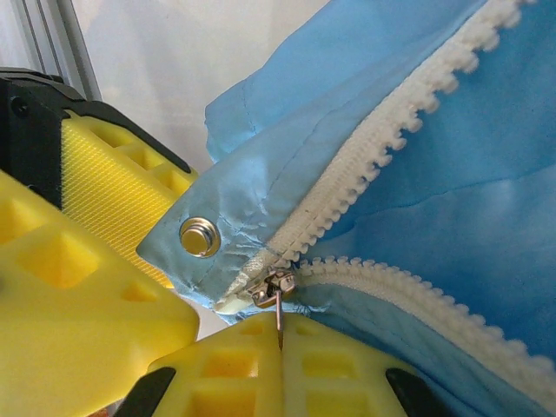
What is the true 3D distance from the small silver snap at (200, 236) to the whitish toothed zipper strip at (391, 130), in inches? Return JSON. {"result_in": 2.1}
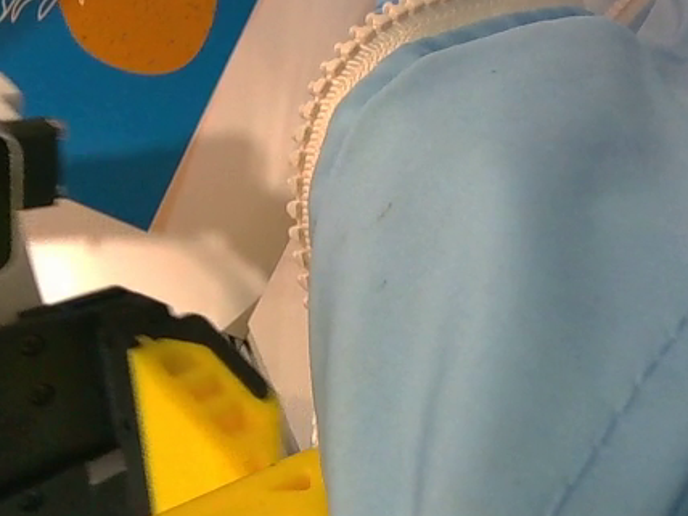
What is the true 3D distance from the large light-blue thin fabric jacket at (563, 274) to point (121, 307), in inches? Return JSON. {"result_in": 5.8}
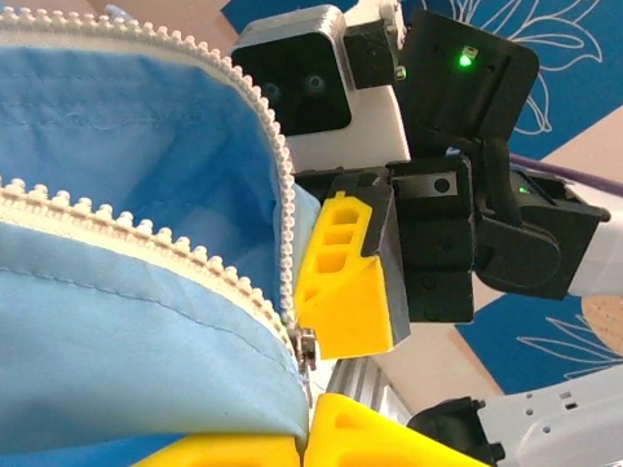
What is the true 3D distance from the whitish zipper strip at (78, 221) to point (285, 75), in inches? Return JSON. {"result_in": 5.5}
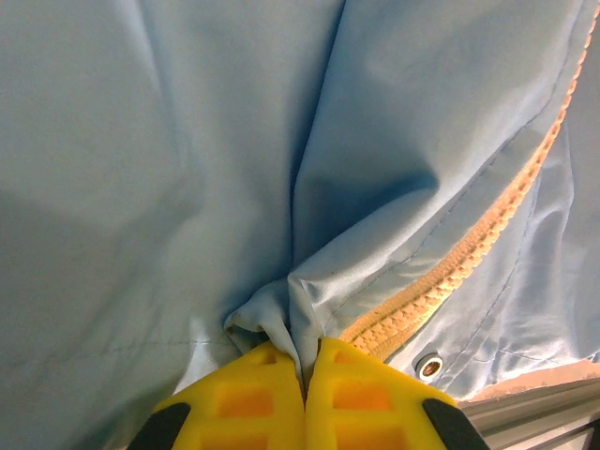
What is the true 3D distance from point (313, 142) to the closed zipper strip at (469, 253), in inches? Return JSON. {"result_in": 2.7}
